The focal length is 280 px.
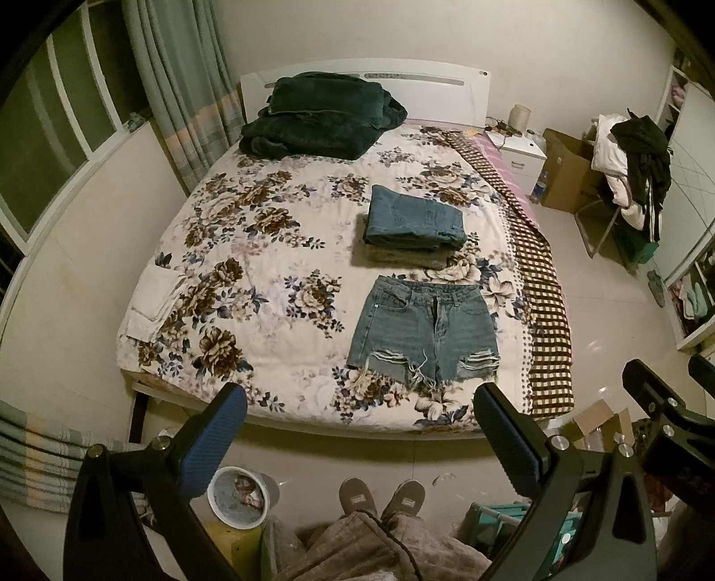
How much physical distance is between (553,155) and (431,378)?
2.241 metres

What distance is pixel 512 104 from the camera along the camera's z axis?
1.572 metres

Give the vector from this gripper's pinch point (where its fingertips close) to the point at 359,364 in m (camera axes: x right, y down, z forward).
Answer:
(-0.004, 0.153, 0.699)

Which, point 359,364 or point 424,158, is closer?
point 359,364

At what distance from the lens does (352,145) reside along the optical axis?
1.363 metres

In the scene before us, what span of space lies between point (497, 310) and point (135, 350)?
4.639ft

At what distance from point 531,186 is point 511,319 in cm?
174.9

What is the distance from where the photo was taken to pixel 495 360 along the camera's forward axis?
790 millimetres

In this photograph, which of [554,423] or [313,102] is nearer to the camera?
[554,423]

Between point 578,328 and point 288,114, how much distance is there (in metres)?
2.285

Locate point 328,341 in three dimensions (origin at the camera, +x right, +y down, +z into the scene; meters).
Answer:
(-0.104, 0.122, 0.857)

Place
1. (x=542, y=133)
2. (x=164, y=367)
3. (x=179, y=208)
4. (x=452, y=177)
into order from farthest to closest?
(x=542, y=133) > (x=179, y=208) > (x=452, y=177) > (x=164, y=367)

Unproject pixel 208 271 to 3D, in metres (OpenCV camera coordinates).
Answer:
(-0.630, -0.127, 1.001)

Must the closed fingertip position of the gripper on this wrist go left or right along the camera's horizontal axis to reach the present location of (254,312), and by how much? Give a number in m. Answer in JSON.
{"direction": "left", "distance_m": 0.371}

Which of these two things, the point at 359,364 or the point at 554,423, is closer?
the point at 359,364

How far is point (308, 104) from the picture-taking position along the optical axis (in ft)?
4.412

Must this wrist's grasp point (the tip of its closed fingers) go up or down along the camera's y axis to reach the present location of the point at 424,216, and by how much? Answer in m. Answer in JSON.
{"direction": "up", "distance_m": 0.326}

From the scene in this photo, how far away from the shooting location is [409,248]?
93.7cm

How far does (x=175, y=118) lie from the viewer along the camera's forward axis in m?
1.101

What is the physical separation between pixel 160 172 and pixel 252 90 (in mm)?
1060

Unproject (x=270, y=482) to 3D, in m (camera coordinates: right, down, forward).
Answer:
(-0.401, 0.792, 0.975)

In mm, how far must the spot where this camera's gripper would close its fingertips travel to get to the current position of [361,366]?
715

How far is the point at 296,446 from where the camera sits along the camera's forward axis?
3.591 ft

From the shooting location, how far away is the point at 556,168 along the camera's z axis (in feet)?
5.436

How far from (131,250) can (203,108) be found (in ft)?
3.718

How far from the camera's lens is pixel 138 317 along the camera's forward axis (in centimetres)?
87.0

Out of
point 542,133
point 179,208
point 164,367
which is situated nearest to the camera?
point 164,367
